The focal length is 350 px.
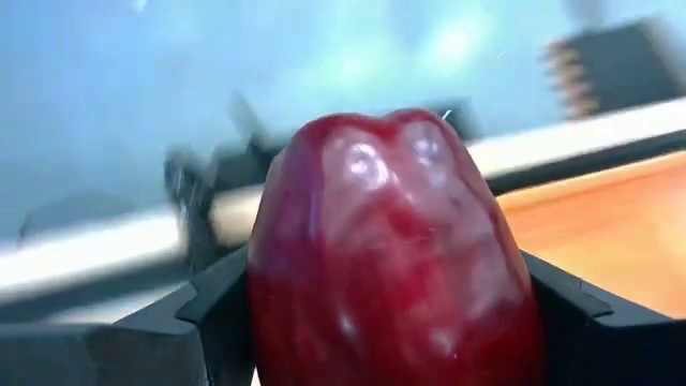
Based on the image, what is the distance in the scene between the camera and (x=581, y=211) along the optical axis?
235mm

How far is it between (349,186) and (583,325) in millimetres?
51

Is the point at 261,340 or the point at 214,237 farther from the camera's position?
the point at 214,237

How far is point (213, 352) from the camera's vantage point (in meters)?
0.067

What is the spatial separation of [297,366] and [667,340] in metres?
0.059

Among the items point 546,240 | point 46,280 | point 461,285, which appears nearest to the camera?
point 461,285

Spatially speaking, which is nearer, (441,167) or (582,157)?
(441,167)

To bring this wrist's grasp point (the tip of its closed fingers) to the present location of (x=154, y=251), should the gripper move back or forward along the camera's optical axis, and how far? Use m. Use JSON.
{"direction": "forward", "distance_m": 0.082}

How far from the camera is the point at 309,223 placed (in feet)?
0.222

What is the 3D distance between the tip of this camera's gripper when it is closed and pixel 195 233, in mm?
117

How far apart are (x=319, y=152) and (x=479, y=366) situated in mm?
50

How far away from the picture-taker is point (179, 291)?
7.1 centimetres

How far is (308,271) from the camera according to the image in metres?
0.065

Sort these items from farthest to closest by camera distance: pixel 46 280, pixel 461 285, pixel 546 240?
pixel 546 240 → pixel 46 280 → pixel 461 285

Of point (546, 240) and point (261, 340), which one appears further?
point (546, 240)

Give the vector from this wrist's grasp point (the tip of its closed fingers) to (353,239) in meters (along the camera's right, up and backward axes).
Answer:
(-0.009, 0.011, 0.045)

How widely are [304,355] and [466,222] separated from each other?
0.041 m

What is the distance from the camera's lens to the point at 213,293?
6.9cm

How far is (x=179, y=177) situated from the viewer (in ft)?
0.633

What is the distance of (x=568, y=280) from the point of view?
0.249ft

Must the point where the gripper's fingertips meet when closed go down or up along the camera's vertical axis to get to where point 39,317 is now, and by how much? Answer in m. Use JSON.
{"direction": "down", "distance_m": 0.047}

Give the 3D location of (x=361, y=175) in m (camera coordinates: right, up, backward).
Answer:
(0.003, 0.004, -0.069)

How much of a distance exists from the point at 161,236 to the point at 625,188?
1.003ft

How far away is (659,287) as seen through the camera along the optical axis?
229 mm

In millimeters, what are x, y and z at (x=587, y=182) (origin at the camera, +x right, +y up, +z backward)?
(146, 8, -207)

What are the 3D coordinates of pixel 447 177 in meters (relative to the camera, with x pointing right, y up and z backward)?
(0.022, 0.004, -0.073)

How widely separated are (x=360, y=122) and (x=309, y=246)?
0.029 metres
